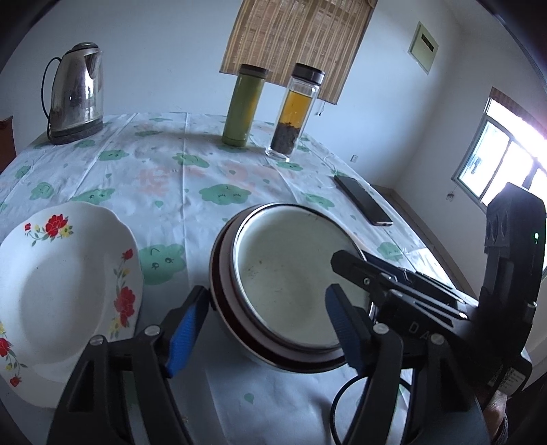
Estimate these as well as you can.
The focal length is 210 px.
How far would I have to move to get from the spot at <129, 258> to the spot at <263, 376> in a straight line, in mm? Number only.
129

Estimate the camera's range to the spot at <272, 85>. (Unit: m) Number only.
1.461

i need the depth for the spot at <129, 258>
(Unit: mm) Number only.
123

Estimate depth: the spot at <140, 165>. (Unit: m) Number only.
0.275

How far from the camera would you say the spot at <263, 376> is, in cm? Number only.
13.0

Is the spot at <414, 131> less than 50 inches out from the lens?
no

